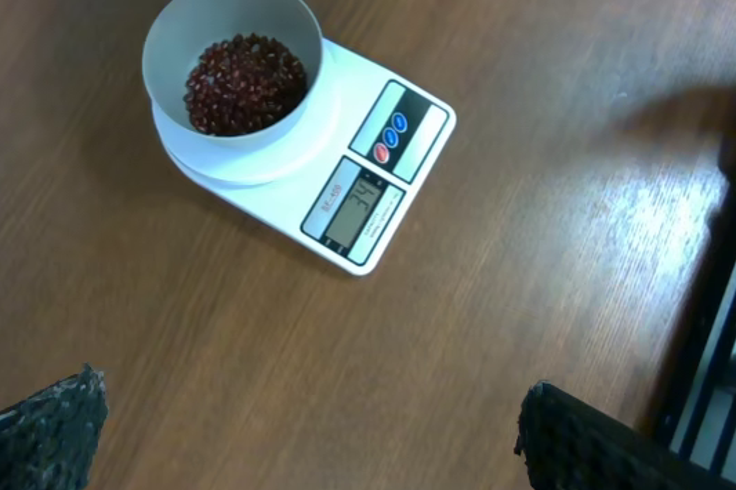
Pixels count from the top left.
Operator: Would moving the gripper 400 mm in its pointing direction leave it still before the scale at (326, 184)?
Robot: No
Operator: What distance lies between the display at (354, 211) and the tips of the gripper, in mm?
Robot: 250
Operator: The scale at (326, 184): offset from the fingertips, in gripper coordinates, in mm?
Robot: 5 to the right, then 35 down, then 254 forward
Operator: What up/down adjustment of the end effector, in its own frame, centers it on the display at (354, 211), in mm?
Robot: 53 down
